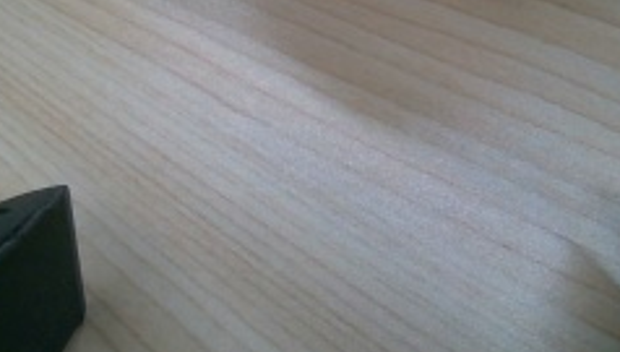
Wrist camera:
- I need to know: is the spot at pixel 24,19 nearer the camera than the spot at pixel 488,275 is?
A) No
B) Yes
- A
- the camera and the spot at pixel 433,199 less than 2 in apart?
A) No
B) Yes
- A
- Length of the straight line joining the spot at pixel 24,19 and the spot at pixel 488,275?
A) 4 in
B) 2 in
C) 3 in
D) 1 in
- A
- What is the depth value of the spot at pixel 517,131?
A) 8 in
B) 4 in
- B
